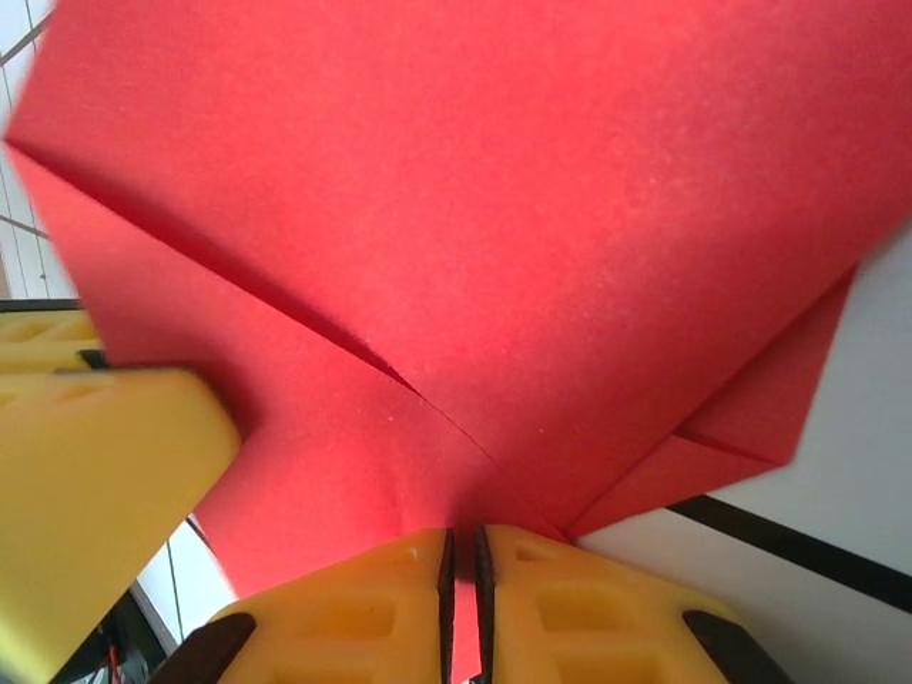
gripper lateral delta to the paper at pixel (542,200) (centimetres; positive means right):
0.8
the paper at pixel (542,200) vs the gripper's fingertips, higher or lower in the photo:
higher
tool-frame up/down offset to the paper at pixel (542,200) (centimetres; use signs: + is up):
5.8
